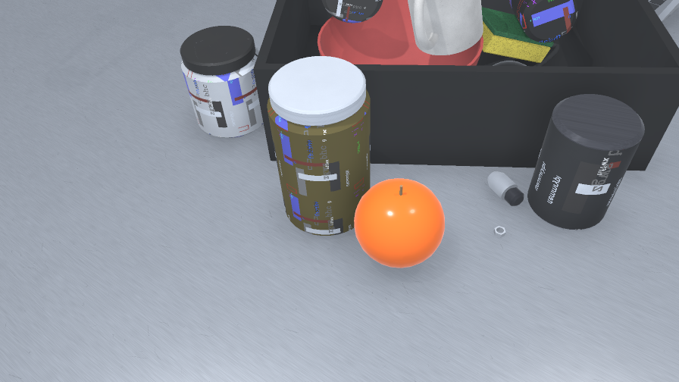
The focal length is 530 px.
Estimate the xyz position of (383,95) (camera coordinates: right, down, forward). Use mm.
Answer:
(43, -93, 516)

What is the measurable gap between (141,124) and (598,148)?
50.4cm

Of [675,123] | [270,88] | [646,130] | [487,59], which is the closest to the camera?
[270,88]

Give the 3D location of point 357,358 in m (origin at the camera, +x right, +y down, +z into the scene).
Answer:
(0.014, 0.135, 0.429)

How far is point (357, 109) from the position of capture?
424 mm

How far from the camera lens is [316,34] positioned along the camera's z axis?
2.525 feet

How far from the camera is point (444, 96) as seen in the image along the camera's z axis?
51.1 cm

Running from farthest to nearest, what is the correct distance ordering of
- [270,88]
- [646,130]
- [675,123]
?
[675,123], [646,130], [270,88]

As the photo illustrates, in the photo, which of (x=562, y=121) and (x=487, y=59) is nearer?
(x=562, y=121)

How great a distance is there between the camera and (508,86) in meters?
0.50

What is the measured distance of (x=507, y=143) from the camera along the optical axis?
0.55 meters

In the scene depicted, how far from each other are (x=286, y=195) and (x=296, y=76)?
11.4cm

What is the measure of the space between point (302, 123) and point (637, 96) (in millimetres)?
317

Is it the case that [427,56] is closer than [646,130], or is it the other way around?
[646,130]

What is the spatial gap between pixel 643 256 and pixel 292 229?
327 millimetres

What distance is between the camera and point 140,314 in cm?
46.5

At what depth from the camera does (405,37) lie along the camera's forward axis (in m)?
0.69

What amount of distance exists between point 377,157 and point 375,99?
3.03 inches

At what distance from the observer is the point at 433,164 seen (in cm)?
57.7

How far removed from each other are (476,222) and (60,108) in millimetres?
534

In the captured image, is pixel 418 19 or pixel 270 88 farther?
pixel 418 19

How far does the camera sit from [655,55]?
0.52 metres

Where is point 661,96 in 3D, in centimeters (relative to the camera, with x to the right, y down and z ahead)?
(29.8, -8.7, 49.1)
